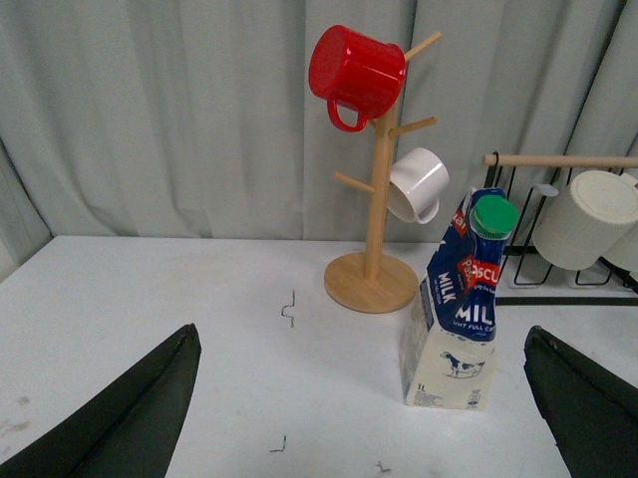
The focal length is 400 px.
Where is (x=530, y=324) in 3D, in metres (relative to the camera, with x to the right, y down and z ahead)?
(0.258, 0.096, 0.482)

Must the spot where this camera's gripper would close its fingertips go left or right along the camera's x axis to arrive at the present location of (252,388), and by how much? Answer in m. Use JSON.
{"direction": "left", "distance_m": 0.075}

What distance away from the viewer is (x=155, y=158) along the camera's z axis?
1.731 ft

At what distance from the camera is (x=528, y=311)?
504mm

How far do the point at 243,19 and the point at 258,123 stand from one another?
0.119 metres

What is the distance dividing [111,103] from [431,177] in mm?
397

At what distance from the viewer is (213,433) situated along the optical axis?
1.154 feet

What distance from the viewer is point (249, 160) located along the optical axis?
0.539 m

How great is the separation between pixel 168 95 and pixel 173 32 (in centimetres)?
7.2

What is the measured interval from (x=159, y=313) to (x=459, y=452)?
1.190ft

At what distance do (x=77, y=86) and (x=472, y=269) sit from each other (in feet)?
1.638

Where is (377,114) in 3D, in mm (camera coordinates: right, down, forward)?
(58, -130, 394)

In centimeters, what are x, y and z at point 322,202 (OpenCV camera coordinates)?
(0.5, -6.2, 58.0)

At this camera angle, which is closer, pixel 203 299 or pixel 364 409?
pixel 364 409

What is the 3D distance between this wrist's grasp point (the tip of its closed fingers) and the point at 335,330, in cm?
37.5

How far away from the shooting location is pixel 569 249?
1.502 ft

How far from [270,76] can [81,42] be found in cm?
21.6

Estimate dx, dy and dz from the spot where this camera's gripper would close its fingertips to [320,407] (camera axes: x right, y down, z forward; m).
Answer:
(-0.007, 0.133, 0.276)

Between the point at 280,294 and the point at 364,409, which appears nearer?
the point at 364,409

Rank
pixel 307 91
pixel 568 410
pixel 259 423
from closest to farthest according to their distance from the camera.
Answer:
pixel 568 410 < pixel 259 423 < pixel 307 91

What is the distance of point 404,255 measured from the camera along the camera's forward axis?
61.0 cm

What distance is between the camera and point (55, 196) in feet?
1.909

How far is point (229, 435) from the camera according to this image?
350mm

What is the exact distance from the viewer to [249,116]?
500 millimetres

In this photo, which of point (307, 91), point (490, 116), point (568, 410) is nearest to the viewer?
point (568, 410)

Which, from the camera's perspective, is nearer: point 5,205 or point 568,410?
point 568,410

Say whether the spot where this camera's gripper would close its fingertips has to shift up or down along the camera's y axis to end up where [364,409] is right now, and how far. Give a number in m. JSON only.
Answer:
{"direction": "down", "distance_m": 0.135}
